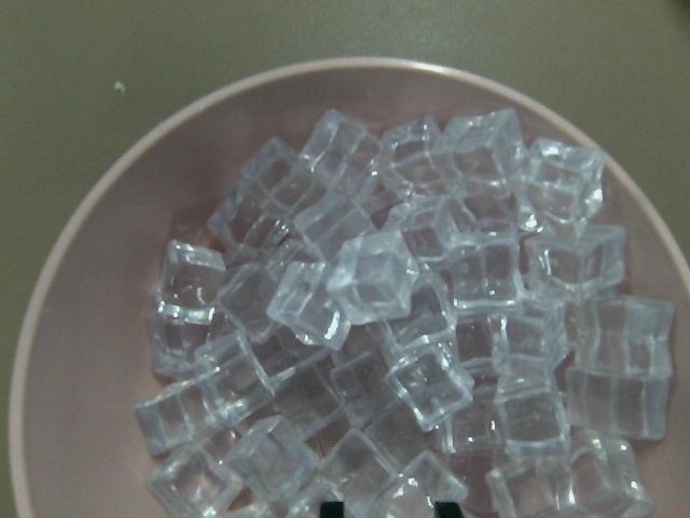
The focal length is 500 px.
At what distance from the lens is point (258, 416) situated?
0.18 meters

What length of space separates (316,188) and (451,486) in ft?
0.38

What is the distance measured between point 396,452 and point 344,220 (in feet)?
0.28

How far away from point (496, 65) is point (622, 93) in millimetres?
69

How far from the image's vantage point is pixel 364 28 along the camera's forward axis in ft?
0.87

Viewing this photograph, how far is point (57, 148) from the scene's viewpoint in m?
0.25

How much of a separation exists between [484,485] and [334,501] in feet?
0.18

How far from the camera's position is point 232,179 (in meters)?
0.18

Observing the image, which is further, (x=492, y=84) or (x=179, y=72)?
(x=179, y=72)

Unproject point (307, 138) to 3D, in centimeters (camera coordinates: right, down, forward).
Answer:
(-1.4, -4.2, 17.8)

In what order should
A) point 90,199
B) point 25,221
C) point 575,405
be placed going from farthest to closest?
point 25,221
point 575,405
point 90,199

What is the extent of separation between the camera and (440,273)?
6.80 inches

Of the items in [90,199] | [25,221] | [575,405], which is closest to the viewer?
[90,199]

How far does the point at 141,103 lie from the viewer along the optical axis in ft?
0.83

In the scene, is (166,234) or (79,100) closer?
(166,234)

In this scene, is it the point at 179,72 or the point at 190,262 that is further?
the point at 179,72

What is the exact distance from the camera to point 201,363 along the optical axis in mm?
181

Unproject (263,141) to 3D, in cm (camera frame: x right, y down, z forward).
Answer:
(-2.9, -4.0, 17.4)

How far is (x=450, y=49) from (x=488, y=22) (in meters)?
0.03

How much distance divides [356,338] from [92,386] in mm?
89

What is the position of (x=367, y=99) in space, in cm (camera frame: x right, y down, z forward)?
(0.7, -5.3, 16.7)

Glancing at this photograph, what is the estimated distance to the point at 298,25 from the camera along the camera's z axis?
0.862ft

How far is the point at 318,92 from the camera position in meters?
0.16
